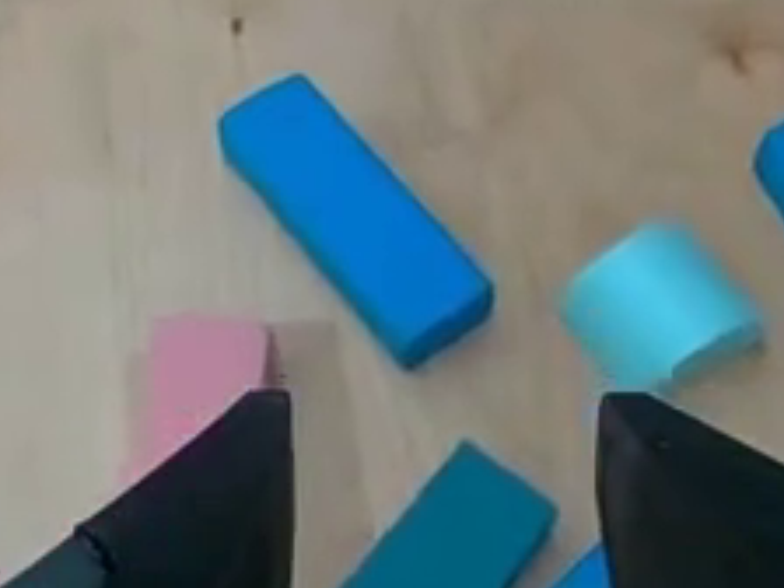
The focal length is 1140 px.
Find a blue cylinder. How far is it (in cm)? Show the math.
Pixel: (659, 316)
Opposite edges: (595, 359), (720, 269)
Size in pixels = sqrt((720 - 595)^2 + (359 - 269)^2) = 154 px
Real size ≈ 3.3 cm
Distance from the camera = focal length * real size / size in pixels = 1140 * 3.3 / 154 = 24.4 cm
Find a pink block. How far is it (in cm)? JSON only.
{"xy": [208, 351], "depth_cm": 23.9}
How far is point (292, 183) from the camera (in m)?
0.26
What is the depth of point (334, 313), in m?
0.26
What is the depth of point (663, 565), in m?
0.09
